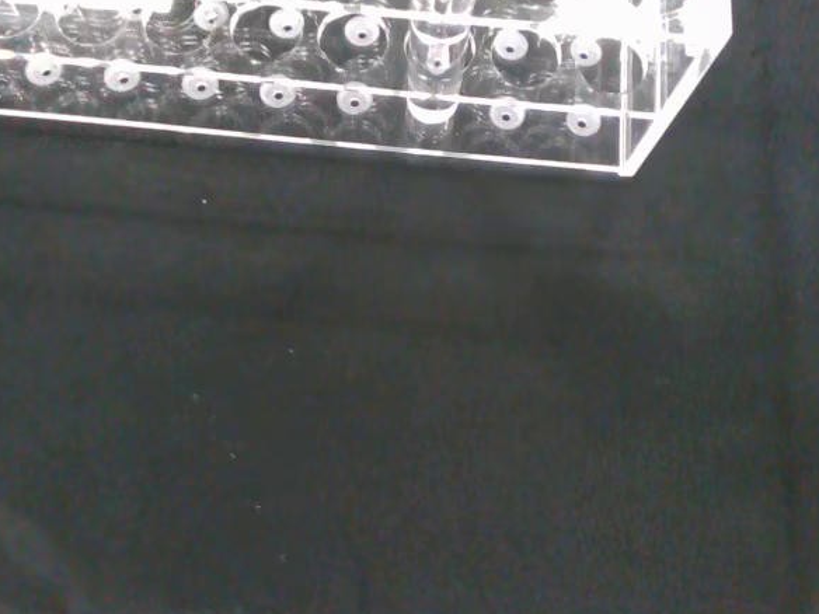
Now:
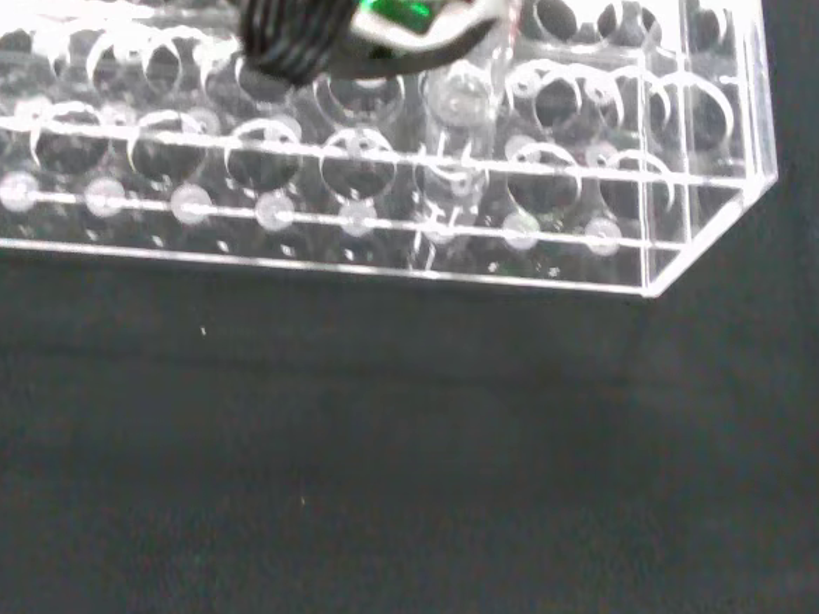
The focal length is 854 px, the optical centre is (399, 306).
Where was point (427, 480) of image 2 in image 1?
[412, 335]
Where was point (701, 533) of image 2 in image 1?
[661, 387]
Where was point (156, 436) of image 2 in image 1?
[167, 290]
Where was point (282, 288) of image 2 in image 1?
[283, 161]
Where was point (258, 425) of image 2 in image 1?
[260, 283]
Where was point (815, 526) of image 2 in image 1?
[767, 384]
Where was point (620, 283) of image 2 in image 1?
[599, 163]
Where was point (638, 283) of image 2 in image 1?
[616, 163]
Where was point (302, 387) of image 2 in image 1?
[300, 251]
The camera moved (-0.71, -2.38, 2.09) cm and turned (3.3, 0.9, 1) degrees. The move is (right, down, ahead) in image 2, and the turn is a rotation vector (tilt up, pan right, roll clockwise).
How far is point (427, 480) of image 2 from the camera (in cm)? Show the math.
Same point in image 1: (412, 335)
Lens distortion: small
Without the rotation = (412, 335) rotated by (-3.3, -0.9, -1) degrees = (400, 384)
Parallax in y = 384 - 480 = -96 px
Pixels from centre = 384 - 306 = 78 px
Depth = (focal length * move down - pixels from centre * move ahead) / parallax = (854 * (-2.38) - 78 * 2.09) / (-96) = (-2032.52 - 163.02) / (-96) = -2195.54 / (-96) = 22.9 cm
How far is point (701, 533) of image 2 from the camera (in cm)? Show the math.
Same point in image 1: (661, 387)
Lens distortion: small
Without the rotation = (661, 387) rotated by (-3.3, -0.9, -1) degrees = (650, 432)
Parallax in y = 432 - 533 = -101 px
Pixels from centre = 432 - 306 = 126 px
Depth = (focal length * move down - pixels from centre * move ahead) / parallax = (854 * (-2.38) - 126 * 2.09) / (-101) = (-2032.52 - 263.34) / (-101) = -2295.86 / (-101) = 22.7 cm
